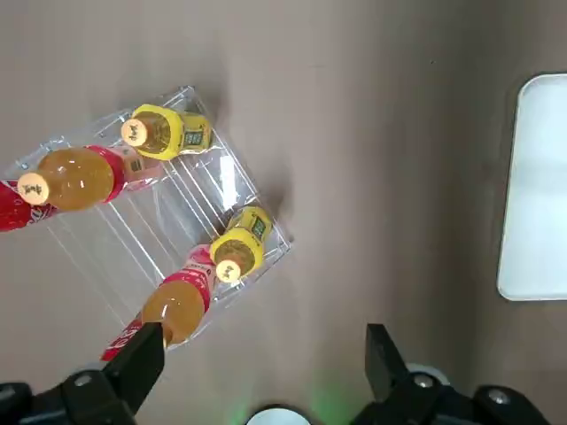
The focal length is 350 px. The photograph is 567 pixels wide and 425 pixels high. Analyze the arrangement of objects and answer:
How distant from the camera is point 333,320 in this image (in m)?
0.639

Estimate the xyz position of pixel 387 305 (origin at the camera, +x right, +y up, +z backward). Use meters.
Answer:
(0.187, -0.162, -0.627)

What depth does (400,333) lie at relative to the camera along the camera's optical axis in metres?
0.639

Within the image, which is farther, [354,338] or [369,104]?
[354,338]

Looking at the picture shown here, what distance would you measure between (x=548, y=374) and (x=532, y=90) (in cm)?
52.2

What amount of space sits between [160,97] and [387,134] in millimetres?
372

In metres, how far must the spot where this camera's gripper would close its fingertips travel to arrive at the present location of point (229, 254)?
0.257

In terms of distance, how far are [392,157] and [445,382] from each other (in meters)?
0.450

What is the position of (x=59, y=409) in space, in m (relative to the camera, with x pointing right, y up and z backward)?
(-0.058, -0.049, -0.088)

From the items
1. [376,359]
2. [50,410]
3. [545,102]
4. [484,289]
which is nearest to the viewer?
[50,410]

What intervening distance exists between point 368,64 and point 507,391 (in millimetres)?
530

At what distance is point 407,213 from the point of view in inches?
23.01

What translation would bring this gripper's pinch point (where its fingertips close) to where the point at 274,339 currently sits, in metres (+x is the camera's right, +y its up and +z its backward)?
(-0.012, -0.182, -0.497)

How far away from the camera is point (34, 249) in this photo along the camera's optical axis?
0.628 m

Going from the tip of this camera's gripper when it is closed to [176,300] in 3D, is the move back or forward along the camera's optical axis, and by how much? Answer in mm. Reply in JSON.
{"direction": "forward", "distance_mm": 222}

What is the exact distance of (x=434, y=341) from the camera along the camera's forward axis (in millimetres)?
640

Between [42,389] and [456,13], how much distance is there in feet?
3.351

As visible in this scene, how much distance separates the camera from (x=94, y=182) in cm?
34.4

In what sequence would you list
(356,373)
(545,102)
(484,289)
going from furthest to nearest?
(356,373) → (484,289) → (545,102)

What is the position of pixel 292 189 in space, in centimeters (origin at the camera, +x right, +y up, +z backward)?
(1.3, 4.8, -58.3)

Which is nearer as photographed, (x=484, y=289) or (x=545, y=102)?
(x=545, y=102)

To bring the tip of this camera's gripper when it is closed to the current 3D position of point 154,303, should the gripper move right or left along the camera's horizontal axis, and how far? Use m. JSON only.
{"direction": "left", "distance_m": 0.137}

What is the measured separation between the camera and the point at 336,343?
0.650 m

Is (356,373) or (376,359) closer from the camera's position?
(376,359)

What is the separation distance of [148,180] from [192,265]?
0.133 metres

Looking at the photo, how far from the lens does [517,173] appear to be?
56.1cm

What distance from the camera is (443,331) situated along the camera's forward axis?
0.635 meters
